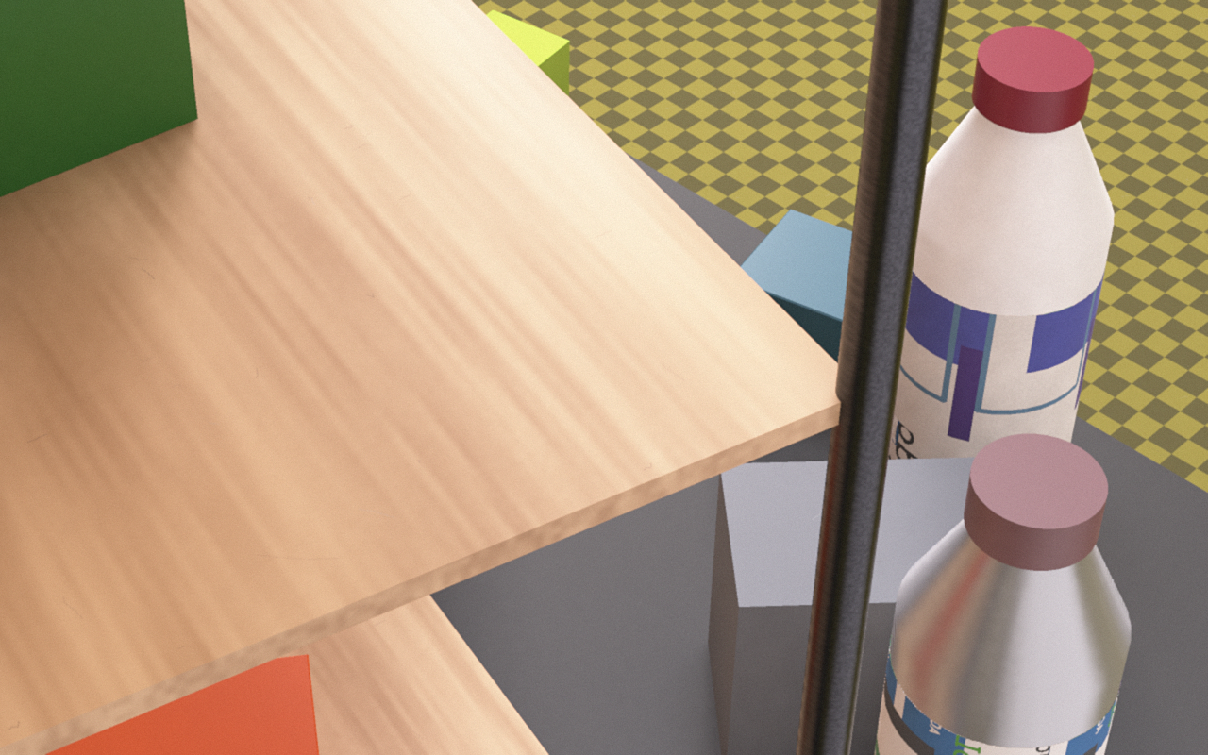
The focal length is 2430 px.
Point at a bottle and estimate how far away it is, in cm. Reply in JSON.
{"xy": [1011, 616], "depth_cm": 53.7}
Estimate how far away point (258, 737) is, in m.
0.572
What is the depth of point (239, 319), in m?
0.447
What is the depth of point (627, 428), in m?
0.427
